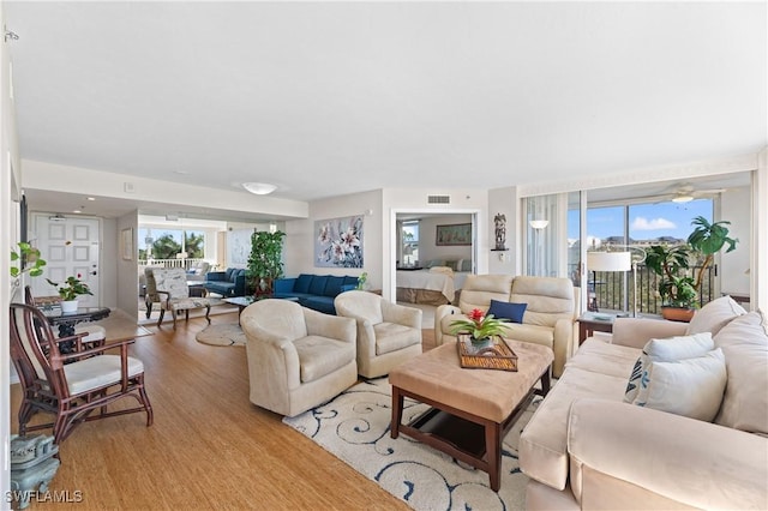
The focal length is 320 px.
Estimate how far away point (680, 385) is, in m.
1.301
